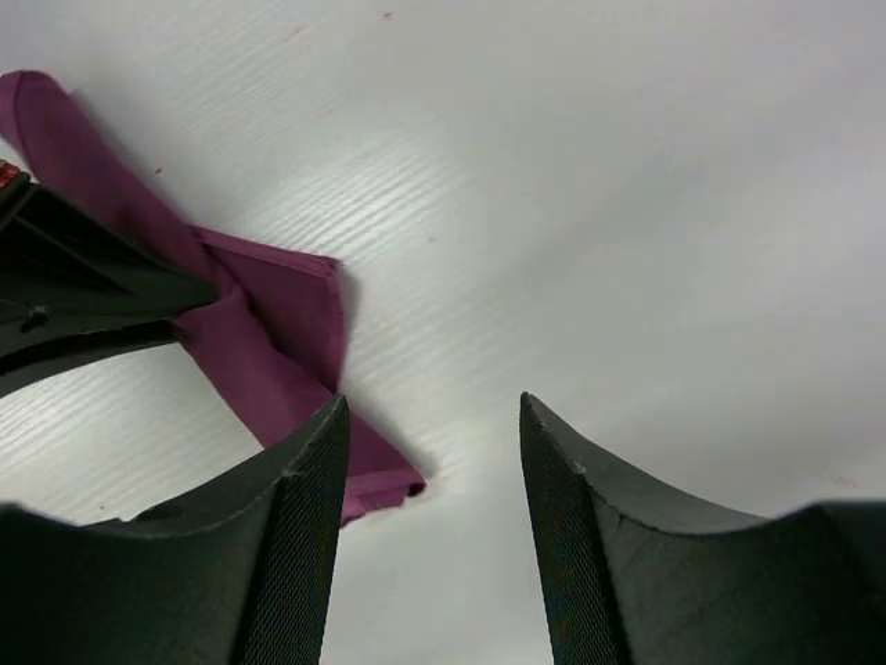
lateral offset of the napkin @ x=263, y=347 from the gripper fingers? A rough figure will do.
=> Left 8 cm
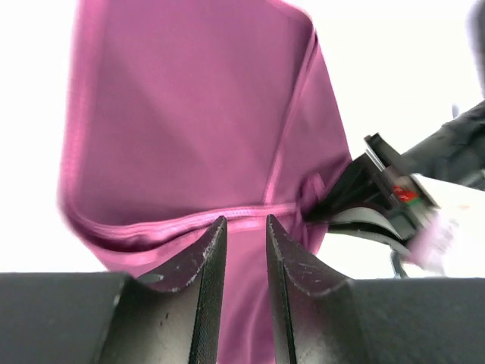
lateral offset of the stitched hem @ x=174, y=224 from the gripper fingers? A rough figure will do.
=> Left 5 cm
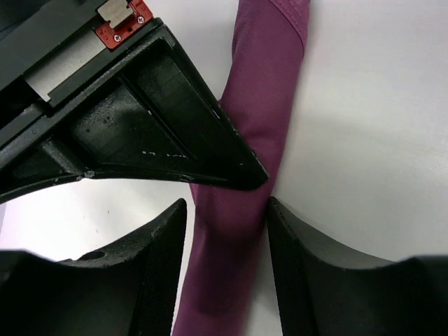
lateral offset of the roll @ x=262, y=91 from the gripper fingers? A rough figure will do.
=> Right 2 cm
